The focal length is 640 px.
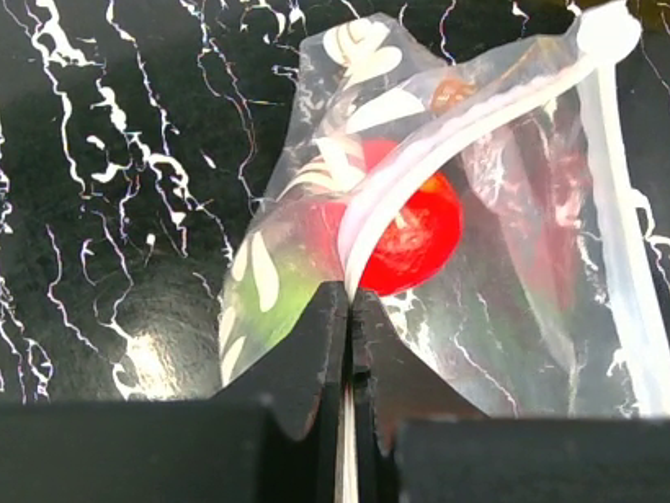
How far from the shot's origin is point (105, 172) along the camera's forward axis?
0.390 m

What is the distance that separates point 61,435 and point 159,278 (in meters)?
0.369

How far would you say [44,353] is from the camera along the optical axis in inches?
15.23

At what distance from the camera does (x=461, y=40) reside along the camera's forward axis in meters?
0.407

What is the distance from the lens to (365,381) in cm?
9.4

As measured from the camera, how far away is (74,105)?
389 mm

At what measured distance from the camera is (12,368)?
38.6cm

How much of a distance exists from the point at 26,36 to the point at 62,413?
416mm

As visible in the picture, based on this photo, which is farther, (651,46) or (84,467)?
(651,46)

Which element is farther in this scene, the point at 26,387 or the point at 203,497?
the point at 26,387

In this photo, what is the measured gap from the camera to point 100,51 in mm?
390

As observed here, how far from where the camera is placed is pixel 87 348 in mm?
389

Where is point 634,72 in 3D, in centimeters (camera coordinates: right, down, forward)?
(20.3, -12.1, 41.6)

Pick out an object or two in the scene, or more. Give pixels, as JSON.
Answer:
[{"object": "red fruit", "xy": [407, 240]}, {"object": "zipper", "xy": [473, 118]}]

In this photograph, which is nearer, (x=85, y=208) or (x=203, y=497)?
(x=203, y=497)

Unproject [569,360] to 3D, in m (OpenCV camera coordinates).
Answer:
(0.152, 0.070, 0.409)

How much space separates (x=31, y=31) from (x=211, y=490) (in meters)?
0.423

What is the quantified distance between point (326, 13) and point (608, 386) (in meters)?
0.300
